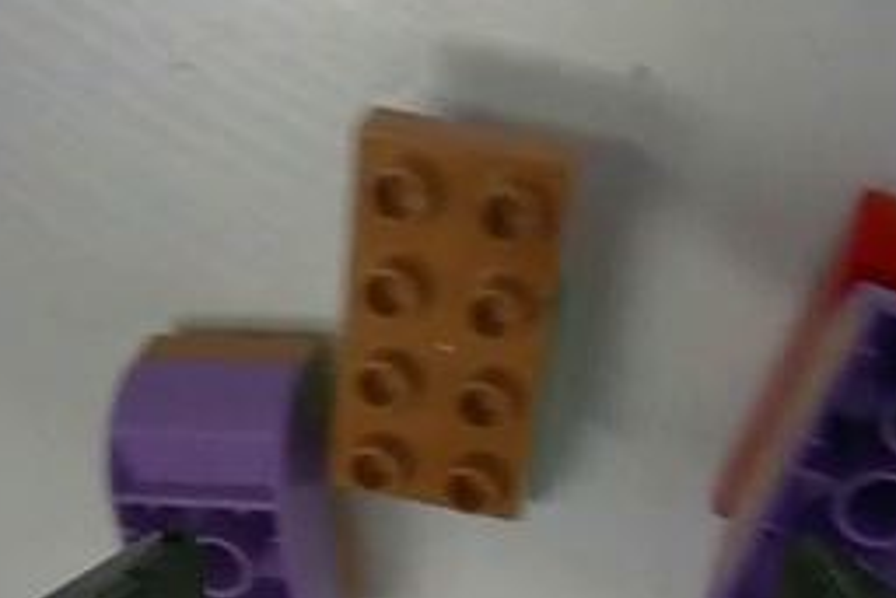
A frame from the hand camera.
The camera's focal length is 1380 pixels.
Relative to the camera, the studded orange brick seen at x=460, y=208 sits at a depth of 20 centimetres.
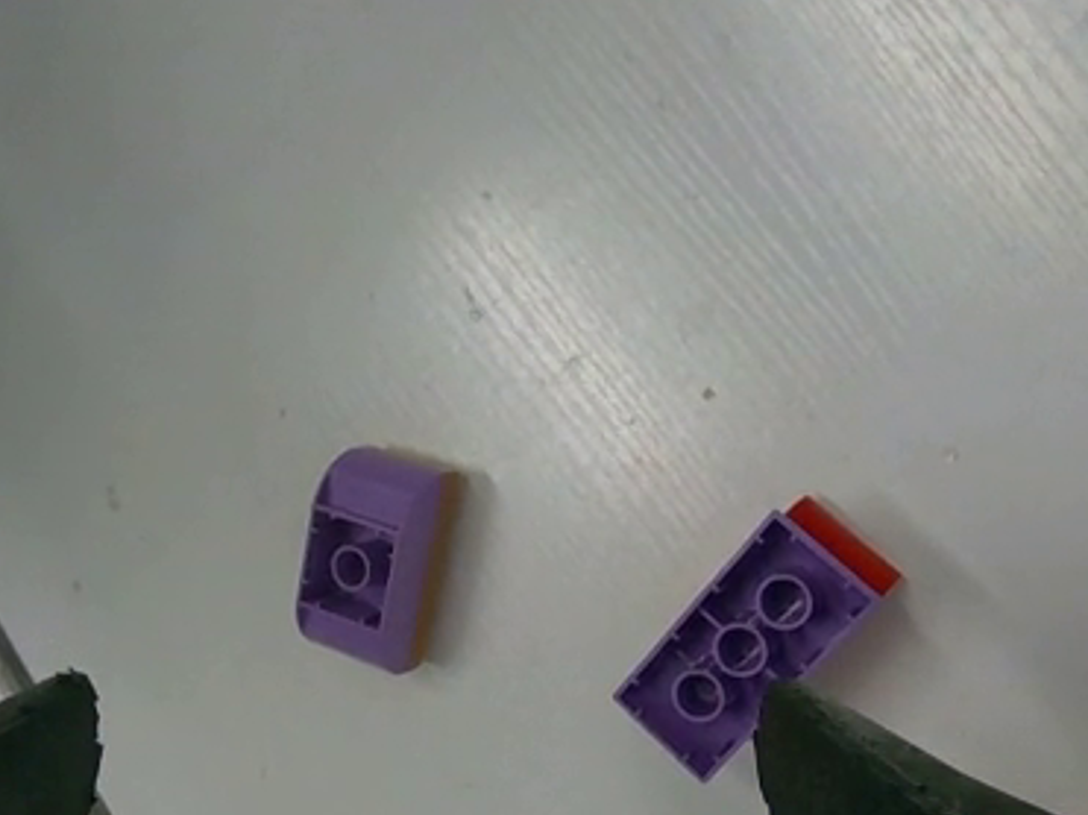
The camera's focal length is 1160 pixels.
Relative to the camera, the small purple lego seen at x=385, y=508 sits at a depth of 33 centimetres.
